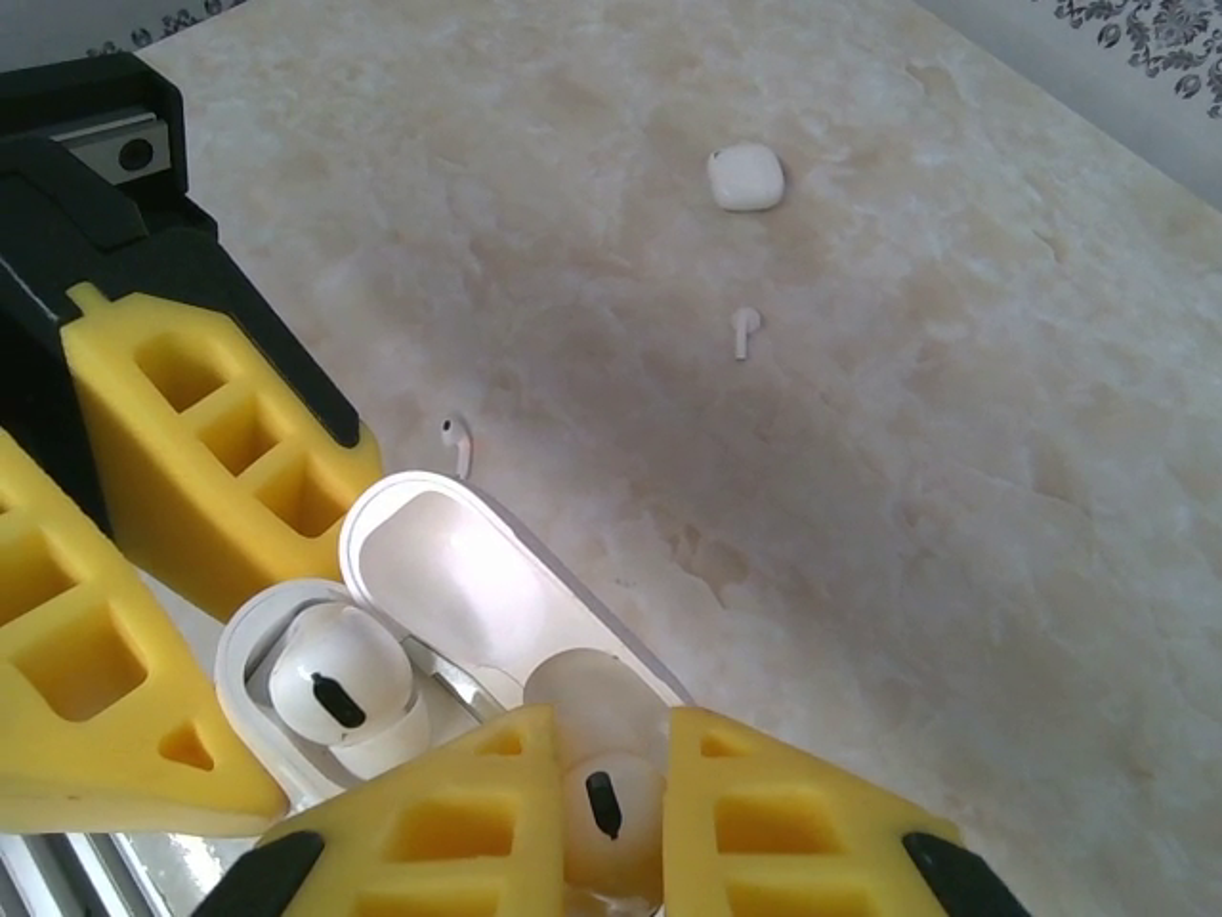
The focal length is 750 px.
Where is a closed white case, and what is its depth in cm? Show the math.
Location: (745, 178)
Edges: (709, 177), (783, 177)
Apparent size = 783 - 709 = 74 px
Real size ~ 4.6 cm
Depth = focal length * real size / apparent size = 750 * 4.6 / 74 = 46.6 cm
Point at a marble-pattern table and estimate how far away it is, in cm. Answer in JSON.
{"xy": [917, 478], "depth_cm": 40.2}
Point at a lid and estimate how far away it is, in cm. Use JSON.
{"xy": [470, 585], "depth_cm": 9.5}
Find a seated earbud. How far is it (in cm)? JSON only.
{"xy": [340, 684], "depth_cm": 8.3}
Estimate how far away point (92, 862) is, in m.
0.314
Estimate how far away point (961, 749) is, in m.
0.347
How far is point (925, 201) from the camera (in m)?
0.482
